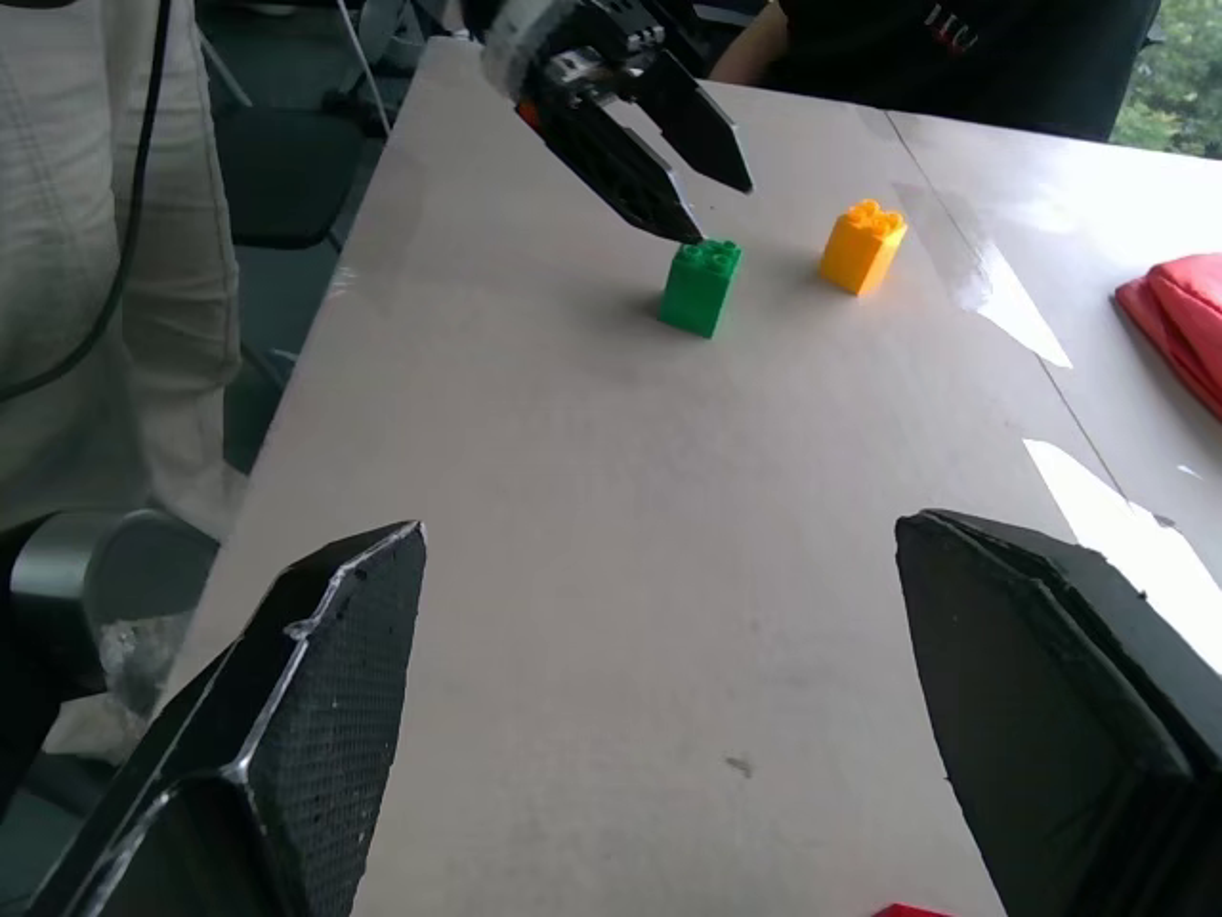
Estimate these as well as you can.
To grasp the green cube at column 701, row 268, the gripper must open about 31 mm.
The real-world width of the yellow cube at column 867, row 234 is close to 38 mm.
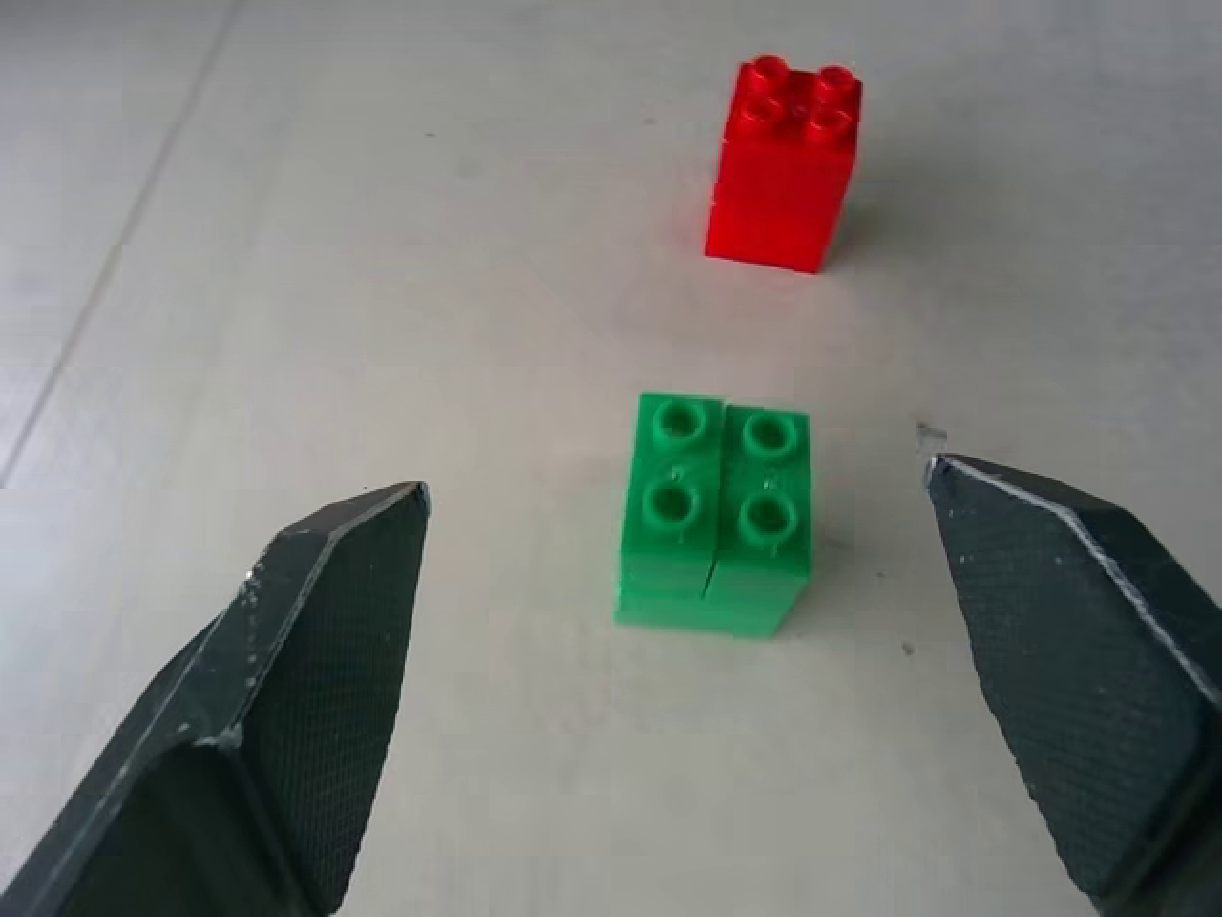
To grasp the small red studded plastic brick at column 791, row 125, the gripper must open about 30 mm.
